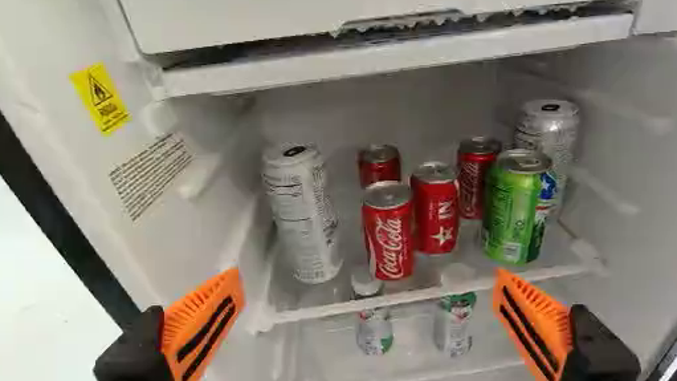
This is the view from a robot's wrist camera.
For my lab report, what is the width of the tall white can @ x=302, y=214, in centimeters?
5.9 centimeters
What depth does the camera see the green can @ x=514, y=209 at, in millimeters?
318 millimeters
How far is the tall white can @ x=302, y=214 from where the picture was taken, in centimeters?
31.5 centimeters
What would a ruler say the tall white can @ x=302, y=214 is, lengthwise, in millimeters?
155 millimeters
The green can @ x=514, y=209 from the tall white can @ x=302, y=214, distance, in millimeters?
212 millimeters
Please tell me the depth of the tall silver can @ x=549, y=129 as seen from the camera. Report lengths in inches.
13.0 inches
